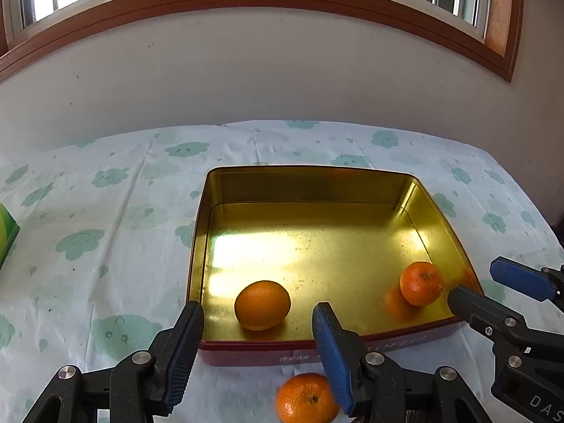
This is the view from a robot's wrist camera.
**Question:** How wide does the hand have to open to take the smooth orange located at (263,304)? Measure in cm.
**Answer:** 4.2 centimeters.

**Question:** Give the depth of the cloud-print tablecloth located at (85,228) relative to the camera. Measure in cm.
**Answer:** 26.5 centimeters.

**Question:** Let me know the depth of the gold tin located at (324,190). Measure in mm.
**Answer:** 274 millimeters.

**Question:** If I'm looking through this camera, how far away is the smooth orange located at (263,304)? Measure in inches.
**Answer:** 7.0 inches.

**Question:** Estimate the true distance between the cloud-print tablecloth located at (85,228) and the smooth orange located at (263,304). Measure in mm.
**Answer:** 234 millimeters.

